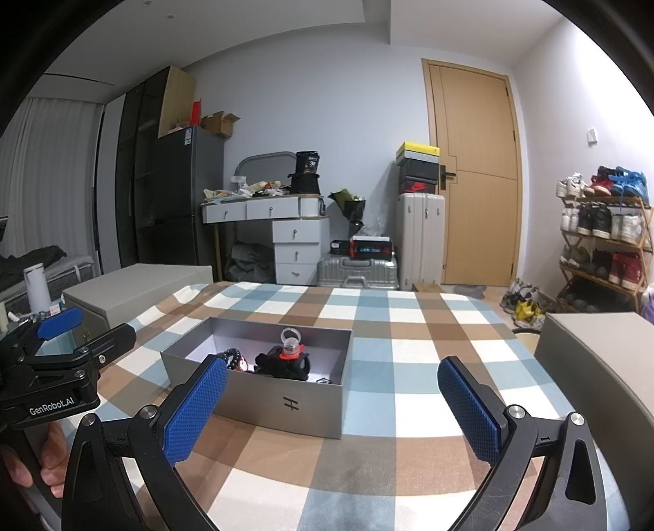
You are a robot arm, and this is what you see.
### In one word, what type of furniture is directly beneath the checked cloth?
Table

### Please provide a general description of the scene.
The photograph shows an indoor room with a table covered by a checked cloth, upon which an open grey box holding a few small items has been placed. Behind the table are a white desk with drawers, suitcases, a closed door and a rack of footwear. Black gripper jaws with blue pads extend into the foreground.

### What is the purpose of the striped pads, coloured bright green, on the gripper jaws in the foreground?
The pads on the gripper jaws are blue rather than bright green, and they appear to be textured gripping surfaces.

### Please tell me the depth of the wooden door at pixel 474,176 as seen from the camera. I need it in meters.
It's about 1.79 m away.

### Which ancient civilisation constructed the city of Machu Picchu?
Machu Picchu was constructed by the Inca civilisation in the fifteenth century.

